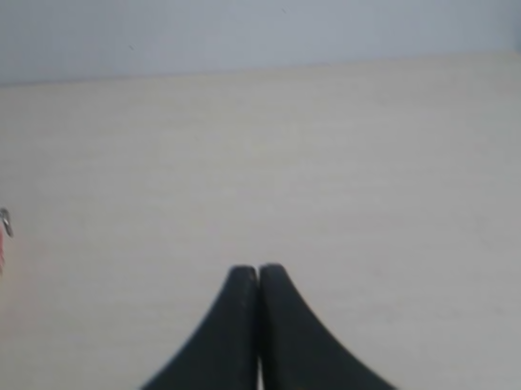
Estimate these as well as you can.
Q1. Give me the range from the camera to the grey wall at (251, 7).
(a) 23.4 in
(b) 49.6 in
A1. a

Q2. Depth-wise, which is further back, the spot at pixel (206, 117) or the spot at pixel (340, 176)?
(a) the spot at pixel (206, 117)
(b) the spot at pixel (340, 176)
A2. a

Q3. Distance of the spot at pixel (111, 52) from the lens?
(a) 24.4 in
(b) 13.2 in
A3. a

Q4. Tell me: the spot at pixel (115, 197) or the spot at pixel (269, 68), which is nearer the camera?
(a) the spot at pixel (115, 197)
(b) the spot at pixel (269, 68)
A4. a

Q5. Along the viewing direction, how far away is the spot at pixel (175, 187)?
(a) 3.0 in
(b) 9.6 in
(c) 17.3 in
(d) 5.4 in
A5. c

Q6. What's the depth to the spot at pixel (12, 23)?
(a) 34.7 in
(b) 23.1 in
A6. b

